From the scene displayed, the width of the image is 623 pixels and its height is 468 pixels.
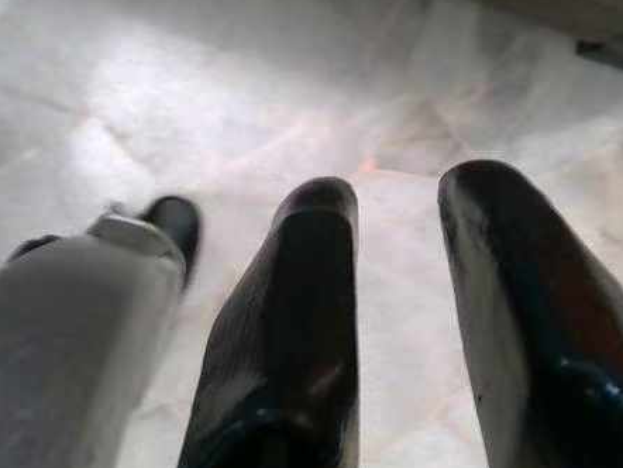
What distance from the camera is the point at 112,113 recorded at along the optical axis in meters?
0.627

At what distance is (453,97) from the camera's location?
643 mm

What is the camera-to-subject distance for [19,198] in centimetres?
62.6

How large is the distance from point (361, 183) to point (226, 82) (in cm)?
19.3

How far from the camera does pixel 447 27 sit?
62.9cm

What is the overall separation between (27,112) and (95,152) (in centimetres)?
8.5

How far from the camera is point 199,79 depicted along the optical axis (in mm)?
632

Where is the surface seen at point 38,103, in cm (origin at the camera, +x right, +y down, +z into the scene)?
(-30.1, -14.4, 61.6)

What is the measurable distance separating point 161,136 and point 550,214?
604 millimetres

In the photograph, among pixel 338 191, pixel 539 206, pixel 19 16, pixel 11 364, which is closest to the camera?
pixel 539 206

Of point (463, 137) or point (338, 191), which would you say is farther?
point (463, 137)

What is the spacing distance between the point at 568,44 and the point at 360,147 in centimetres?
28.0

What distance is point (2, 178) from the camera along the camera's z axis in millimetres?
621

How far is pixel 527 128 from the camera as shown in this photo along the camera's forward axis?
660mm

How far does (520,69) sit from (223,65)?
0.345 metres

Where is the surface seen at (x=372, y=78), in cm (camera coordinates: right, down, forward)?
(6.9, -17.6, 62.8)

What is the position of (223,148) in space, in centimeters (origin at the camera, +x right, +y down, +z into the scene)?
(-10.0, -9.8, 64.3)

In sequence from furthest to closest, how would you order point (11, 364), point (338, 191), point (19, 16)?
point (19, 16)
point (11, 364)
point (338, 191)

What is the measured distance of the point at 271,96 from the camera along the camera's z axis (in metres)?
0.635

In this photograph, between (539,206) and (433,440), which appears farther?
(433,440)

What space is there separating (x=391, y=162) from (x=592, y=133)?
0.823 ft

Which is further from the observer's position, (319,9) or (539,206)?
(319,9)

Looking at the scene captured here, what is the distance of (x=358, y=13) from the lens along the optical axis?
61.9cm
